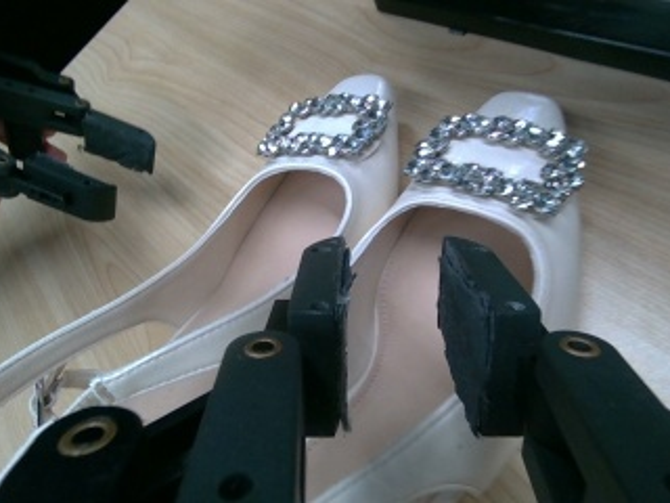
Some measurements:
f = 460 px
Measured along its longest side, the rhinestone buckle at (532, 195) is about 5.6 centimeters.
The segment joining the rhinestone buckle at (532, 195) and the matching white shoe at (495, 166) has a length of 1.8 centimeters.
Measured from the camera, the rhinestone buckle at (532, 195) is 14.3 centimeters away.
